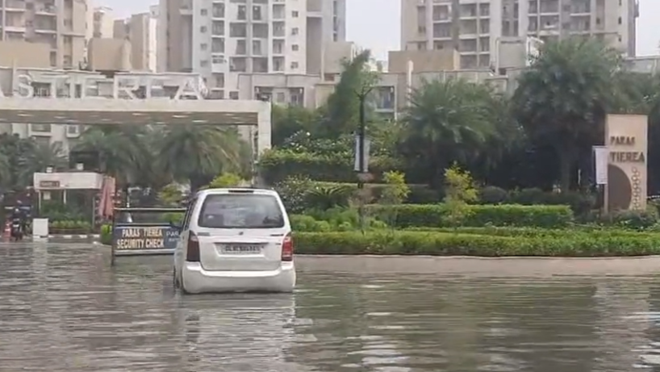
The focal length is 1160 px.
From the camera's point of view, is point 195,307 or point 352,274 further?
point 352,274

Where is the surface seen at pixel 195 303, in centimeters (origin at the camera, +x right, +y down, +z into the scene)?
(-176, 155, 1530)

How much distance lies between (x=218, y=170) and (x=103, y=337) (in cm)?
5297

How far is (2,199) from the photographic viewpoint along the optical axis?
59365 millimetres

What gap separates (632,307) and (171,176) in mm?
54069

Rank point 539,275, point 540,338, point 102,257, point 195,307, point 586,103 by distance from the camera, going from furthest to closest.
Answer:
point 586,103 → point 102,257 → point 539,275 → point 195,307 → point 540,338

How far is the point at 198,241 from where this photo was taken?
613 inches

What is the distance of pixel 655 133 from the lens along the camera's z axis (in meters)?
41.9

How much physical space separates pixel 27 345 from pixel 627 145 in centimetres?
2298

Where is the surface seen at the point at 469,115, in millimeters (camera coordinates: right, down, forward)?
(4931, -2473, 41011)

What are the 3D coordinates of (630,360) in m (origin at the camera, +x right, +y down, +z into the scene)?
(2.62, 1.52, 10.18)

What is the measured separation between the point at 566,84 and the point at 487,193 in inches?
187

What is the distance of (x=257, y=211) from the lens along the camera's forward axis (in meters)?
15.8

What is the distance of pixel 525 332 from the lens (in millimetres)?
12116

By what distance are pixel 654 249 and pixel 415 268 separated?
16.5 feet

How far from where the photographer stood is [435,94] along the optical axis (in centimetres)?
4181

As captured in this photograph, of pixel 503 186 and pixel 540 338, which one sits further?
pixel 503 186

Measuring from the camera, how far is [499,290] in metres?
17.9

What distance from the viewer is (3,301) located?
1637cm

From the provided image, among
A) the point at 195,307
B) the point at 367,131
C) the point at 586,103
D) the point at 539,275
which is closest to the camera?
the point at 195,307

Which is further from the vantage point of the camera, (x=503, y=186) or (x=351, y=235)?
(x=503, y=186)

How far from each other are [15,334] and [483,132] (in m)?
30.1

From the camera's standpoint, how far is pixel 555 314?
14047 millimetres
